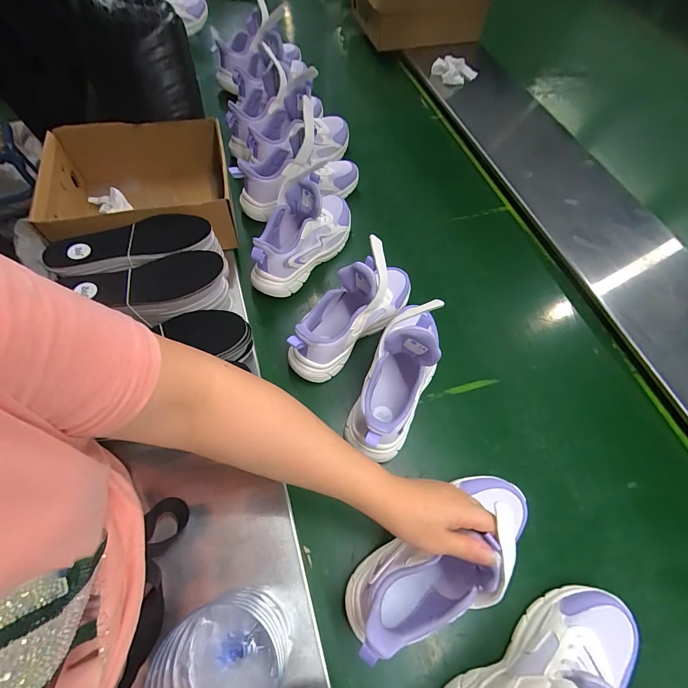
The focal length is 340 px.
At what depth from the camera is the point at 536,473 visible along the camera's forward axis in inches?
18.29

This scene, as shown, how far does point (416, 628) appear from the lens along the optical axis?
317 millimetres

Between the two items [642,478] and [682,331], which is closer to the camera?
[642,478]

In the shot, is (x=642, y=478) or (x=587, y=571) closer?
(x=587, y=571)

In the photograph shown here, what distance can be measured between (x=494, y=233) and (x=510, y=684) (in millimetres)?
646

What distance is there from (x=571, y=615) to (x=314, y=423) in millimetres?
340

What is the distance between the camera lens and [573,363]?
0.54 metres

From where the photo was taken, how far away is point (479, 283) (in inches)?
23.85

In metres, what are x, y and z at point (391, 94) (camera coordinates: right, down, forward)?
(0.116, -0.612, 0.846)

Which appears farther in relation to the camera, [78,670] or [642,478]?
[642,478]

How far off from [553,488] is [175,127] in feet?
2.65

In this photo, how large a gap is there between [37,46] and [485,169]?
103.3cm

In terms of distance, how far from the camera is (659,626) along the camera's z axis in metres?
0.39

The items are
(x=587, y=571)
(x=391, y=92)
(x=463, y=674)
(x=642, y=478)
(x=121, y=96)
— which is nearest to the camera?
(x=463, y=674)

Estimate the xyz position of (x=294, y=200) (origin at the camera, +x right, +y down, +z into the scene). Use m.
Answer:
(-0.078, -0.227, 0.544)

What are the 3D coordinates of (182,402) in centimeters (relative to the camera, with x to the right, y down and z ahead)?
(-11.5, 4.2, 24.7)

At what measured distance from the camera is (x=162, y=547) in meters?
0.34

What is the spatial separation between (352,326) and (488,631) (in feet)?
1.25

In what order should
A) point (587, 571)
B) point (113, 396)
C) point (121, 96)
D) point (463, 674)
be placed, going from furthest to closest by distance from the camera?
point (121, 96) > point (587, 571) > point (463, 674) > point (113, 396)

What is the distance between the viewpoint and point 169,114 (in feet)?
2.00

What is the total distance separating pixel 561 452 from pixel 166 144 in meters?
0.79

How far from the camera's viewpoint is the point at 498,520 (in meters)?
0.30

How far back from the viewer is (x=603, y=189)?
68.7cm
